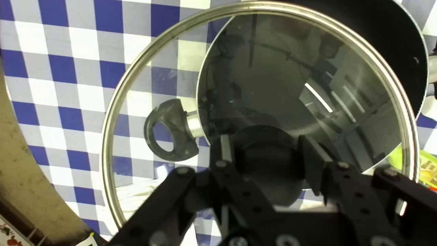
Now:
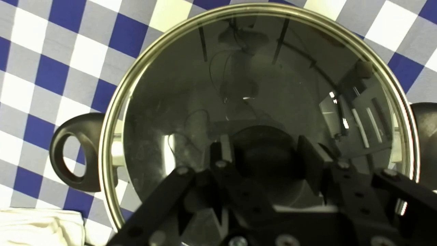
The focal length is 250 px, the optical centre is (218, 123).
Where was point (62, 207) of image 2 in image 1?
[153, 178]
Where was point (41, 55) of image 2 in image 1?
[100, 61]
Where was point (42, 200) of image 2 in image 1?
[136, 176]
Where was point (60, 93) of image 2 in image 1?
hidden
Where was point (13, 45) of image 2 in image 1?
[76, 60]
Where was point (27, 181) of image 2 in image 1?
[120, 165]
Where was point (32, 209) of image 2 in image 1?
[130, 185]
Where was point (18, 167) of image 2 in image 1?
hidden
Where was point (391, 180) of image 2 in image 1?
on the gripper
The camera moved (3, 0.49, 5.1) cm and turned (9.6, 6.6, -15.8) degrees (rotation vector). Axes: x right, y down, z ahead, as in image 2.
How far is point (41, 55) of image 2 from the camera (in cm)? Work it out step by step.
In image 1: (100, 61)
Lens distortion: small
Without the rotation = (100, 61) rotated by (-9.6, -6.6, 15.8) degrees = (85, 67)
Shift in x = 85 - 41 = 44 px
Pixels from centre = 85 - 218 = -133 px
Depth = (focal length * move right - pixels from centre * move ahead) / shift = (250 * 3 - (-133) * 5.1) / 44 = (750 - (-678.3)) / 44 = 1428.3 / 44 = 32.5 cm
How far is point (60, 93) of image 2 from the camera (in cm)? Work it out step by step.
In image 1: hidden, so can't triangulate
Estimated depth: about 34.4 cm
